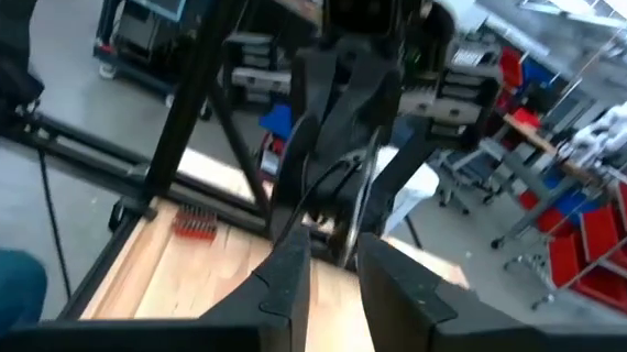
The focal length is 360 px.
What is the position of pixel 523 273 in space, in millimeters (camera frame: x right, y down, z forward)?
(1884, 879, 3226)

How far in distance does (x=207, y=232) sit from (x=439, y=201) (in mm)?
3397

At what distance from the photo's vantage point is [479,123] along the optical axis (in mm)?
232

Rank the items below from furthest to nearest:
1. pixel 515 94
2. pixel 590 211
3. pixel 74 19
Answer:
pixel 515 94 > pixel 590 211 > pixel 74 19

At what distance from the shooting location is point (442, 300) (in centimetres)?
6.5

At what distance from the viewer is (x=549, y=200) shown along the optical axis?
10.367 feet

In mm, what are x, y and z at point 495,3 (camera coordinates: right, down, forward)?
(2335, -2213, 4671)

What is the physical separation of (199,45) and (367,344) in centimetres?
51.5

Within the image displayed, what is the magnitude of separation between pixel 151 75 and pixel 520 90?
398.0 cm

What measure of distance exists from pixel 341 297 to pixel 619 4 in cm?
548.3

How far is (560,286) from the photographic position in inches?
108.06

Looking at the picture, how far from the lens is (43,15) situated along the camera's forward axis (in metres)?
2.416

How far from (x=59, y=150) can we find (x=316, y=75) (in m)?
0.521

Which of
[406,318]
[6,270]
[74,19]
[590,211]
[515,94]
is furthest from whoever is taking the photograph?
[515,94]

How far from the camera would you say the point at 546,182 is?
3.323m

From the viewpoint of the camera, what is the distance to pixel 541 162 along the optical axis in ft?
11.440

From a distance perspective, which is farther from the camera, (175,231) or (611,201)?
(611,201)

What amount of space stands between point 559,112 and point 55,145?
16.844 feet

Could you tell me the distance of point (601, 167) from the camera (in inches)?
116.15

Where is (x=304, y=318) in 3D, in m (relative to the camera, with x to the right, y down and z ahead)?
(-0.002, 0.034, 0.085)

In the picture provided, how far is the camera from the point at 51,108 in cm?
172.4

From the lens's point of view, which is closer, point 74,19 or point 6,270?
point 6,270

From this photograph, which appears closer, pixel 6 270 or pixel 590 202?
pixel 6 270
